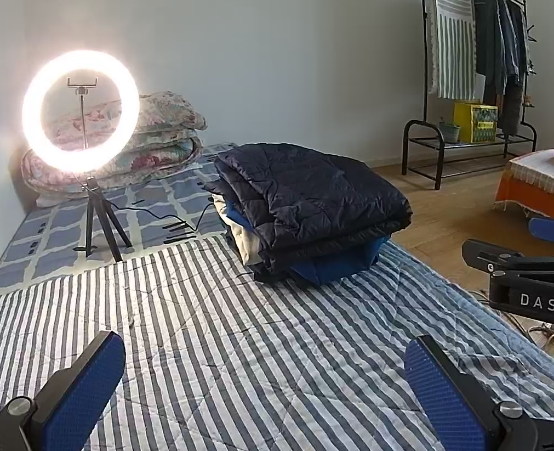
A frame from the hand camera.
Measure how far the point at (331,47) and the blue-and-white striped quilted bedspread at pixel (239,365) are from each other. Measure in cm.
They're about 190.3 cm apart.
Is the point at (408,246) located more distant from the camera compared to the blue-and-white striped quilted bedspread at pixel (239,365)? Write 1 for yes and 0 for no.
1
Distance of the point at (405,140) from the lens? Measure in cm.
217.0 cm, roughly.
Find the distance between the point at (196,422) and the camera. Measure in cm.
It's roughly 35.7 cm from the lens.
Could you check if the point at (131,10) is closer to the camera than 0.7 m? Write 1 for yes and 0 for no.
0
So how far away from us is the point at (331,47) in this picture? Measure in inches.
Approximately 71.1 in.
